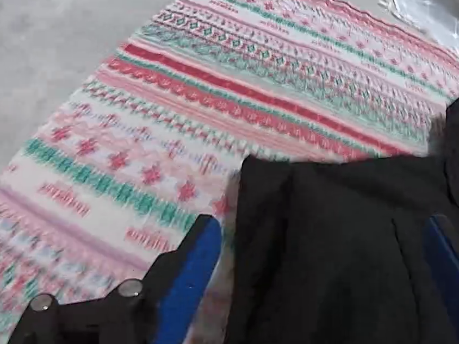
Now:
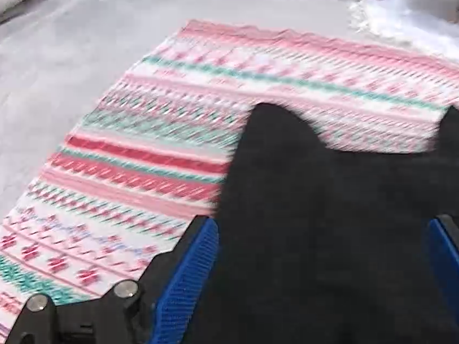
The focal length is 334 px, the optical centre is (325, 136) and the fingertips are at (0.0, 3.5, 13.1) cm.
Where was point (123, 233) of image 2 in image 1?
[185, 141]
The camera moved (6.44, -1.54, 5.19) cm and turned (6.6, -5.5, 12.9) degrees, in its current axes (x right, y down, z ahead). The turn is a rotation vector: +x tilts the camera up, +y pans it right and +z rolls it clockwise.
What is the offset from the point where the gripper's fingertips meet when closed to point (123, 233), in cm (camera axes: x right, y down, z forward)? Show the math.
Same point in image 1: (185, 141)
Lens distortion: too large to triangulate
Depth by eye ≈ 19.7 cm
Right of the camera ≈ -14.3 cm
Down from the camera ≈ 6.9 cm
From the fingertips = (right, down, depth) − fingertips = (-14.3, 6.9, 19.7) − (0.0, 3.5, 13.1) = (-14.3, 3.4, 6.6) cm
Between the fingers? no
